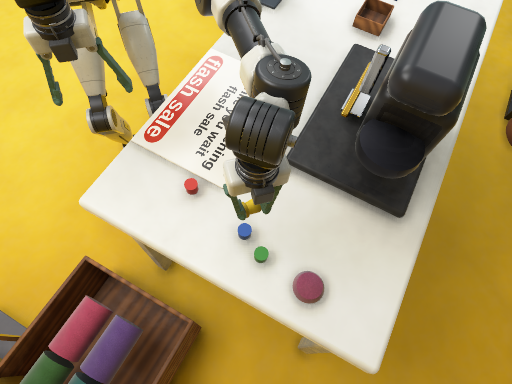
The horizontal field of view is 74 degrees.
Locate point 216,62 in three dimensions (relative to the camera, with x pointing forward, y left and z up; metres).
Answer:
(1.079, 0.125, 0.411)

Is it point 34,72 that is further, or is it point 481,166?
point 34,72

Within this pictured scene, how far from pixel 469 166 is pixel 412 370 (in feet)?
3.62

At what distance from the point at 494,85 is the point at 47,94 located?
266.9cm

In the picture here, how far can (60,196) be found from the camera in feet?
5.45

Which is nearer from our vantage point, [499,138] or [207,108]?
[207,108]

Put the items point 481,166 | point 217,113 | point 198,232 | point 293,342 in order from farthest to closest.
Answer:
1. point 481,166
2. point 293,342
3. point 217,113
4. point 198,232

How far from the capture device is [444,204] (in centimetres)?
173.3

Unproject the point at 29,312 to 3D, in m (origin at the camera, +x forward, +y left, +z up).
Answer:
(1.427, 0.950, -0.505)

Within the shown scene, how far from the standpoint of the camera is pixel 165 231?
0.84 meters

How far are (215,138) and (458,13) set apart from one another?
0.64 m

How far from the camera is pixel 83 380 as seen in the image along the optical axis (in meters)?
1.05

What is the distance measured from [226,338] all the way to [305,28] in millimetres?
1235

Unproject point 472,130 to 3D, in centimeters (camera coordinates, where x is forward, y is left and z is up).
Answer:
(194.9, -124.0, 35.2)

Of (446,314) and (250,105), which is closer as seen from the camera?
(250,105)

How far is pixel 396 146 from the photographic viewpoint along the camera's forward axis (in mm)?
759

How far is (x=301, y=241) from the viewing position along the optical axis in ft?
2.76

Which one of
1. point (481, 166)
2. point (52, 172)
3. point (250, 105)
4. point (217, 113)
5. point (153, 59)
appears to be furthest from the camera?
point (481, 166)

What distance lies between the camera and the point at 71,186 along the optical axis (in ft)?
5.53

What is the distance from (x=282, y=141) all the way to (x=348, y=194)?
1.801 ft

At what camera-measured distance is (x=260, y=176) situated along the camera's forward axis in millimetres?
484

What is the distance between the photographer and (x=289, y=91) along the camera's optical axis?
0.43m

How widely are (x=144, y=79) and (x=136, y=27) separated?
0.569 feet
